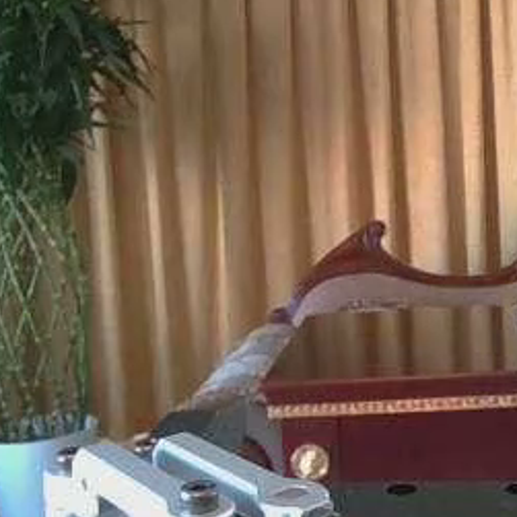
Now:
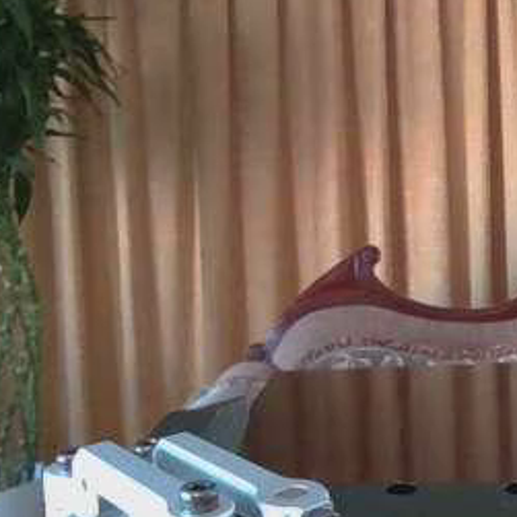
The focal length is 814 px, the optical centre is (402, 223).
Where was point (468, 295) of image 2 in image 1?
[465, 264]
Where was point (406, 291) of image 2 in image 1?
[410, 260]
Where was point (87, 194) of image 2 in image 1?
[121, 178]
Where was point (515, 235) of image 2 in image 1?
[507, 210]
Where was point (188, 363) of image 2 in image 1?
[214, 328]
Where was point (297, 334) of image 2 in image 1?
[314, 300]
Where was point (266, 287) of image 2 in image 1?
[284, 259]
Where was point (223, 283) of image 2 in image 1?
[244, 257]
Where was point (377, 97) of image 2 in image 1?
[382, 87]
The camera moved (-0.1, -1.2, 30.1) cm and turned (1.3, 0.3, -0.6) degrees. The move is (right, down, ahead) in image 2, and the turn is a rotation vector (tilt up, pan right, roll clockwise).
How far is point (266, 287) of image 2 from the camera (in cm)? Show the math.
In image 1: (284, 259)
Lens distortion: small
With the camera's turn undone = (284, 259) rotated by (-1.3, -0.3, 0.6) degrees = (279, 276)
Shift in x = 279 − 266 = 13 px
Pixels from centre = 279 − 402 = -123 px
Depth = (focal length × move right − pixels from centre × move ahead) / shift = (814 × (-0.1) − (-123) × 30.1) / 13 = (-81.4 − (-3702.3)) / 13 = 3620.9 / 13 = 278.5 cm
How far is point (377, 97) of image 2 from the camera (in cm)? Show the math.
In image 1: (382, 87)
Lens distortion: small
With the camera's turn undone = (382, 87) rotated by (-1.3, -0.3, 0.6) degrees = (379, 106)
Shift in y = 106 − 97 = 9 px, too small to triangulate
Estimated depth ≈ 276.8 cm
